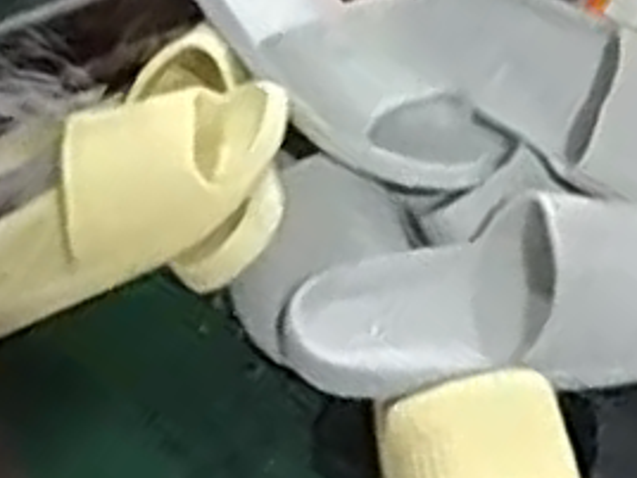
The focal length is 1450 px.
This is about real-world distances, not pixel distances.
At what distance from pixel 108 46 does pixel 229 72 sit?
13.2cm

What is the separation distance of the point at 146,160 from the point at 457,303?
0.199 meters

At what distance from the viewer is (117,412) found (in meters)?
0.904

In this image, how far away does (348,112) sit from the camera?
0.894m

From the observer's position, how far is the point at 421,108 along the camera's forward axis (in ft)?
2.929

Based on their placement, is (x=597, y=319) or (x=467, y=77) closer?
(x=597, y=319)

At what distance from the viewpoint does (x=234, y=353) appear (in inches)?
35.53

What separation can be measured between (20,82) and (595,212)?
40.7 centimetres

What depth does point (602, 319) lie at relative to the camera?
80.8 cm

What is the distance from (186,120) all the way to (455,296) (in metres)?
0.190

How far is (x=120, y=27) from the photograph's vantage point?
3.315 feet

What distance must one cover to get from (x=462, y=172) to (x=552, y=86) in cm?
9.8

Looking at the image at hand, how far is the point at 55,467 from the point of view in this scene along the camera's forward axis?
89.2cm

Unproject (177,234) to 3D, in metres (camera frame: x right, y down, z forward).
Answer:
(-0.082, -0.002, 0.855)

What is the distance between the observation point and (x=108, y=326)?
3.038 feet

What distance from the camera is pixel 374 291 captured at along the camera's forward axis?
84.1 centimetres

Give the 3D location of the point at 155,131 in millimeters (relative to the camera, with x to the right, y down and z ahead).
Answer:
(-95, -62, 865)

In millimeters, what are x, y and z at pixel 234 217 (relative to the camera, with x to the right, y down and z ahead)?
(-49, -12, 853)

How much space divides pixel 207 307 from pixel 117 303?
5.9 cm
